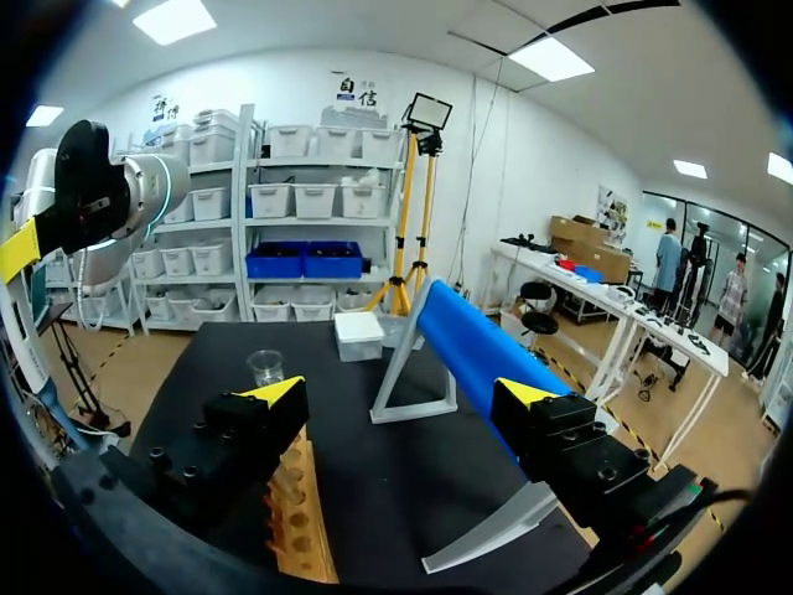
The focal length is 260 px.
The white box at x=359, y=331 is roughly 11 centimeters across.
